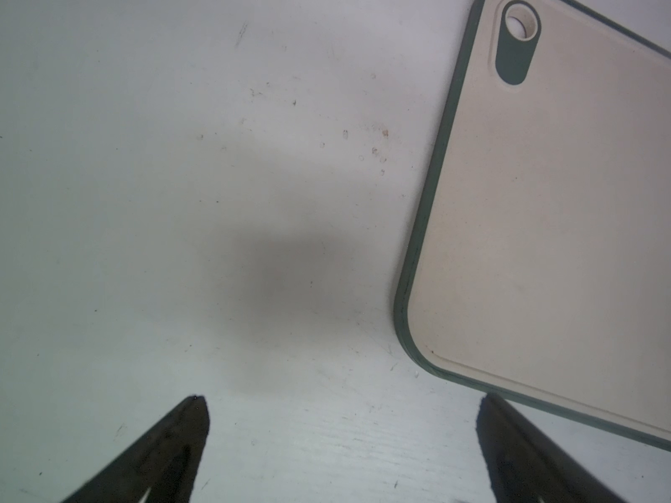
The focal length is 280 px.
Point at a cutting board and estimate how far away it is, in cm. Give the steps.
Pixel: (573, 296)
Edges: (564, 415), (662, 49)
Size in the image = √((662 - 564)² + (415 - 49)²) = 379 px
Physical size ≈ 28.7 cm
Distance from the camera = focal length · physical size / size in the image = 280 · 28.7 / 379 = 21.2 cm
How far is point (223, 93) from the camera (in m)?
0.174
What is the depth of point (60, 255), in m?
0.150
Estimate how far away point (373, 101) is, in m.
0.190
